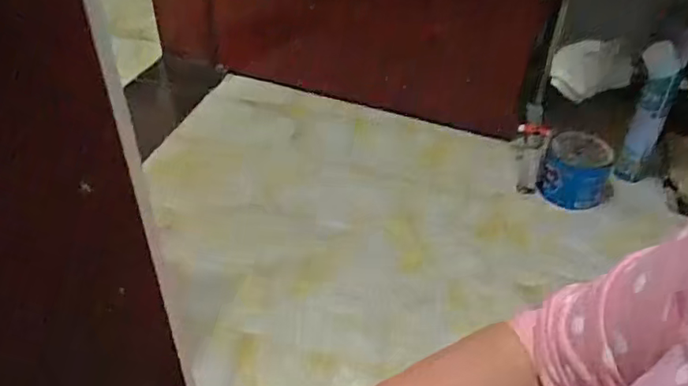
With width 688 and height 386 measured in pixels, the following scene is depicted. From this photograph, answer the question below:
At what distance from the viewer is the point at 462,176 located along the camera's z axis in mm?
1570

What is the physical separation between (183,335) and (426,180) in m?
0.782

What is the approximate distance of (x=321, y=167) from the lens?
1.565 meters

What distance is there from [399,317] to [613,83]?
0.964 m

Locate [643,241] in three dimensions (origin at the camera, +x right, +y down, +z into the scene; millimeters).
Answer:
(773, 125, 1499)

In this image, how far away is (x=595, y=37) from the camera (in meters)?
1.556

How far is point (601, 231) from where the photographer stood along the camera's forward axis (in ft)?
4.881

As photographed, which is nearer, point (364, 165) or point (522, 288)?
point (522, 288)

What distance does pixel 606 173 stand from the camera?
4.792 feet

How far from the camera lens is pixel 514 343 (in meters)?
0.375

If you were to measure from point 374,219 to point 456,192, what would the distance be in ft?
0.765

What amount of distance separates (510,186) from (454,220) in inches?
7.48

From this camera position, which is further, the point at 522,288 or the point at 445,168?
the point at 445,168

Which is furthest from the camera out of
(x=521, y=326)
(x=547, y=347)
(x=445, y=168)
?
(x=445, y=168)

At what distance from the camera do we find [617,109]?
1.559m

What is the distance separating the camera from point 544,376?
1.150ft

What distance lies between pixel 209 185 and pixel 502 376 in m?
1.234

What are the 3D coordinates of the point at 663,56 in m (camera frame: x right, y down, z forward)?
(0.793, -0.340, 1.443)

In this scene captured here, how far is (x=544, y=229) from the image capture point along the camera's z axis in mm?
1456

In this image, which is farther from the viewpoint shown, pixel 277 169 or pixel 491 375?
pixel 277 169

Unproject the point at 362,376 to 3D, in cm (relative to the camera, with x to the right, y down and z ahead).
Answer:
(3.3, 32.7, 103.1)

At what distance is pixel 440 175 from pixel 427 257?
0.327 m

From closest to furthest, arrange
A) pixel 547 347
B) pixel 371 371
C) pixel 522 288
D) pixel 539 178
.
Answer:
pixel 547 347, pixel 371 371, pixel 522 288, pixel 539 178
